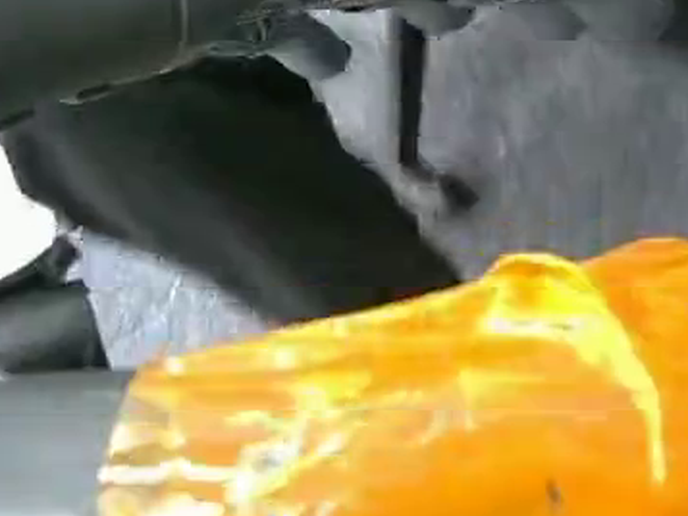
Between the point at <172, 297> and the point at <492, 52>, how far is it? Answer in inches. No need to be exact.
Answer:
21 in
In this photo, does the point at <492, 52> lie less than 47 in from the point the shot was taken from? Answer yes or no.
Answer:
yes
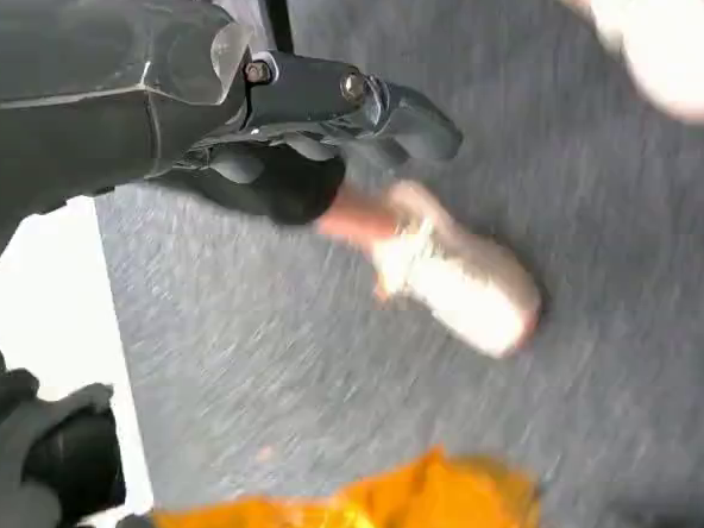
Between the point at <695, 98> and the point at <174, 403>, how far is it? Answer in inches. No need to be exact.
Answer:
38 in
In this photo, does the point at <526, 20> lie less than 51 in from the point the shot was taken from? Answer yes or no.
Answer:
yes
